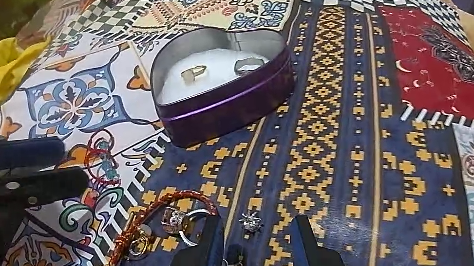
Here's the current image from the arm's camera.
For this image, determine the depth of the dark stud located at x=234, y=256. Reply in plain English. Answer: Depth: 13.9 centimetres.
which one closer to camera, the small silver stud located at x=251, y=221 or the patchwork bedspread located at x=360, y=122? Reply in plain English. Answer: It looks like the small silver stud is nearer.
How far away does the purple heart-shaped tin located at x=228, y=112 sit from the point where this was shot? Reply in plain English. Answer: 18.2 centimetres from the camera.
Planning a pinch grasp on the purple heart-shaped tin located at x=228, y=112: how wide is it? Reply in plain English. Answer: 9.2 centimetres wide.
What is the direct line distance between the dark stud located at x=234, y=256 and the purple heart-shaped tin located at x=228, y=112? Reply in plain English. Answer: My estimate is 8.6 centimetres.
